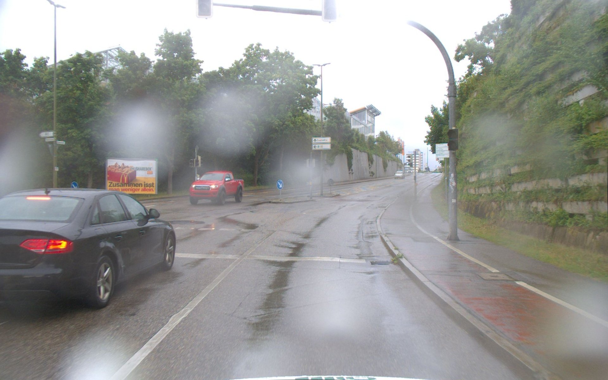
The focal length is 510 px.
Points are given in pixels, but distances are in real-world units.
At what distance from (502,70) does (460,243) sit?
453 inches

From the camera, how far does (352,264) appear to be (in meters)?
10.2

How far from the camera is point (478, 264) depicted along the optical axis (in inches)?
372

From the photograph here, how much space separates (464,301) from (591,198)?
246 inches

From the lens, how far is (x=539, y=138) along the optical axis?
48.0ft

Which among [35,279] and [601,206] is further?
[601,206]

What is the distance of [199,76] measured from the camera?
4344 cm

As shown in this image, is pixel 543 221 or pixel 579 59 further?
pixel 543 221

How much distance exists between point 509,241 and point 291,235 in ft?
20.4

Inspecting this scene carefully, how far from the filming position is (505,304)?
243 inches

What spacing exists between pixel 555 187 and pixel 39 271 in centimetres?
1216

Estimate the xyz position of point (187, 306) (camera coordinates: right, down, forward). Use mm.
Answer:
(-1538, 1438, 6464)

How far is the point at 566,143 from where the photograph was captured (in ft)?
41.2

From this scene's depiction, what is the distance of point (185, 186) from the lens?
51.4m

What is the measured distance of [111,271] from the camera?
6.41 metres

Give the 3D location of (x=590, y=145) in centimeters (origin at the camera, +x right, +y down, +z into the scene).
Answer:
(612, -86, 1111)

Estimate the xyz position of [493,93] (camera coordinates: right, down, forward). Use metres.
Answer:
(8.14, -3.91, 22.48)

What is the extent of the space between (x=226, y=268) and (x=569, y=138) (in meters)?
9.25

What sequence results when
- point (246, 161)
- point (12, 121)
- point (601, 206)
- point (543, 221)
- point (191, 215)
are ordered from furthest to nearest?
point (246, 161)
point (12, 121)
point (191, 215)
point (543, 221)
point (601, 206)

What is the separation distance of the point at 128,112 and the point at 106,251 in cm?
3959

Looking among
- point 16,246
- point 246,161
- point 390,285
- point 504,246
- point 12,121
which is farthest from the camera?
point 246,161

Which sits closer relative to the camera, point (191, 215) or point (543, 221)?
point (543, 221)

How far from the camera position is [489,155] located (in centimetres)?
1994
